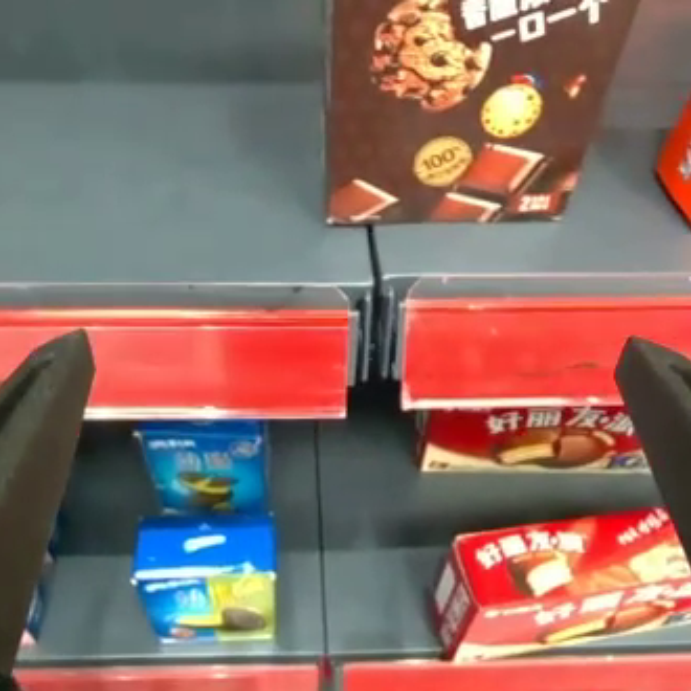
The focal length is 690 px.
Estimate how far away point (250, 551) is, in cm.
46.4
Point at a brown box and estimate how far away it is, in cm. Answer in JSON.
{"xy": [470, 105], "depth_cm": 21.9}
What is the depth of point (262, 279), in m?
0.238
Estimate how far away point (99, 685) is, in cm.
53.9
